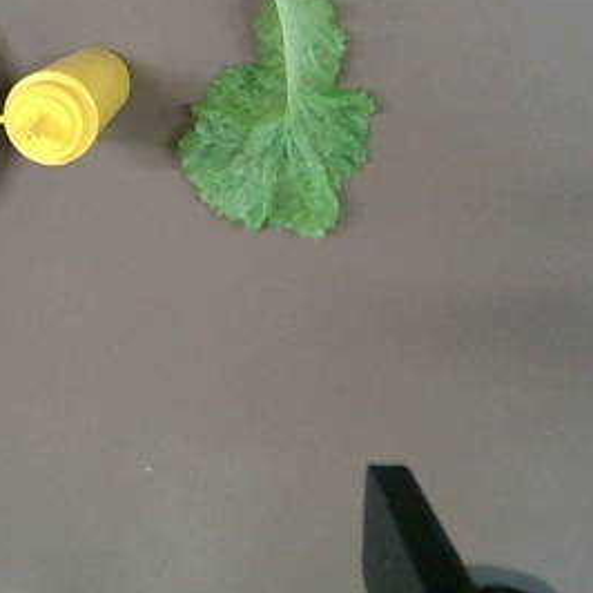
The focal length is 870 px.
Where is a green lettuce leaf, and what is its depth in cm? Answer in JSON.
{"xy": [284, 123], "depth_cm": 53.7}
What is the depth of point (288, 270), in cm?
57.9
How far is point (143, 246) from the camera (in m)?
0.586
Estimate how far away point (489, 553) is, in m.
0.611
